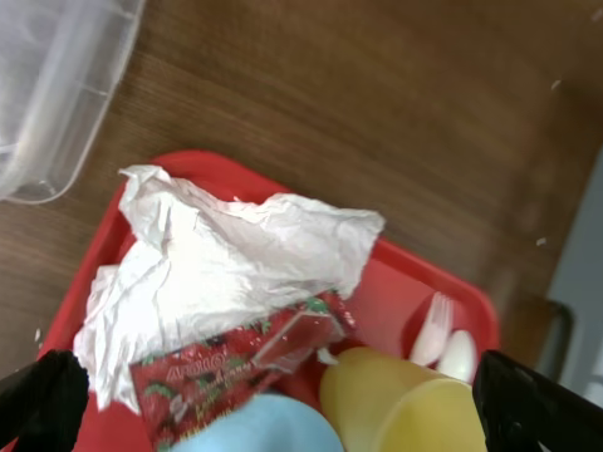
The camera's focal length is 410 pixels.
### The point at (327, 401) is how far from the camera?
10.4 inches.

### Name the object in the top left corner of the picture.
A clear plastic container

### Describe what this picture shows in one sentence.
A red tray on a dark brown wood-look surface holds a crumpled white tissue, a red patterned wrapper, a yellow cup, a rounded light blue item and small white utensils, with a clear plastic container at the upper left and black gripper fingers at the bottom corners.

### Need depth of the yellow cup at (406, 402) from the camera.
8.1 inches.

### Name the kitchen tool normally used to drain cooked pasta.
A colander

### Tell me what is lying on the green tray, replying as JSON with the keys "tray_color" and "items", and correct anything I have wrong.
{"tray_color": "red, not green", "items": ["crumpled white tissue", "red patterned wrapper", "yellow cup", "rounded light blue item", "small white utensils"]}

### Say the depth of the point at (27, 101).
8.1 inches.

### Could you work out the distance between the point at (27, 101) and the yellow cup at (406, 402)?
9.8 inches.

